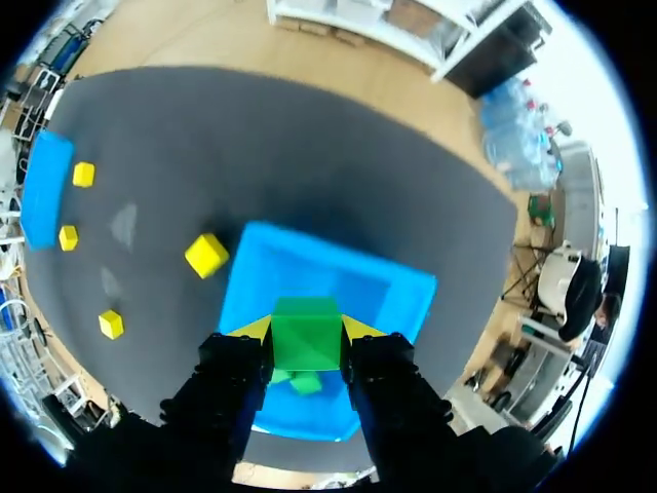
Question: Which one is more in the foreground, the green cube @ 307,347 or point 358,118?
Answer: The green cube @ 307,347 is in front.

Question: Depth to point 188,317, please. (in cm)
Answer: Around 22.7 cm.

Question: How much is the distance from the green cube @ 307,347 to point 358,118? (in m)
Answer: They're about 0.241 m apart.

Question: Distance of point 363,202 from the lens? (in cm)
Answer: It's 23.2 cm away.

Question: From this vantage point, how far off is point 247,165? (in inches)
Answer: It's 8.7 in away.

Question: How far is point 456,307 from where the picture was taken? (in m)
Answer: Roughly 0.250 m.

